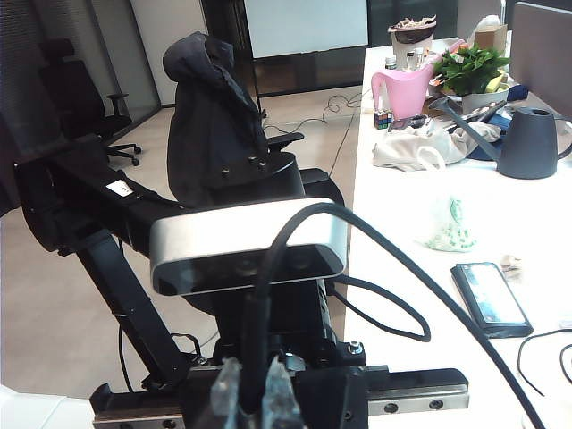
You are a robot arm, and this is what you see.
[INFO] viewer distance to the charger plug at (255, 348): 0.09 m.
[INFO] viewer distance to the spot at (311, 79): 4.68 m.
[INFO] viewer distance to the spot at (155, 122): 5.05 m.
[INFO] viewer distance to the spot at (95, 106): 3.82 m.
[INFO] viewer distance to the spot at (434, 90): 1.55 m.
[INFO] viewer distance to the spot at (233, 401): 0.08 m.
[INFO] less depth (the spot at (520, 267) vs the spot at (21, 338)): The spot at (520, 267).
[INFO] true distance the spot at (520, 267) to the charger plug at (255, 348): 0.79 m.
